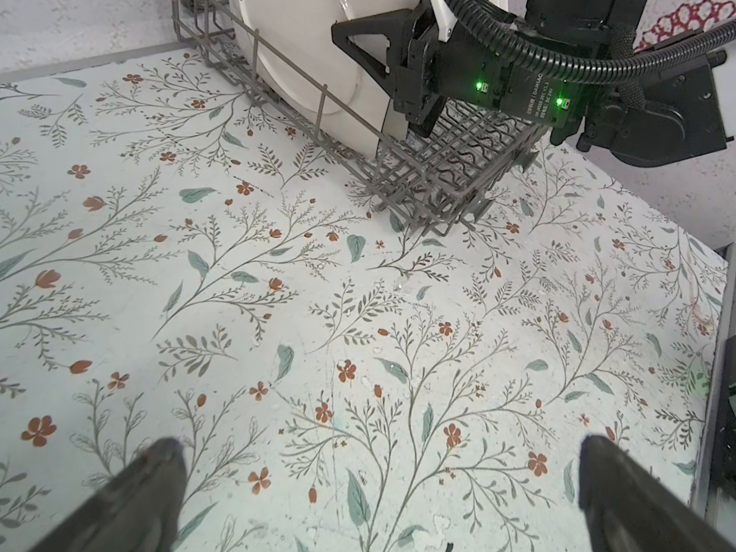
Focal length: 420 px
[request] Say whether the grey dish rack at (441, 178) is less than 1000 mm from the pincer tips.
[reply] yes
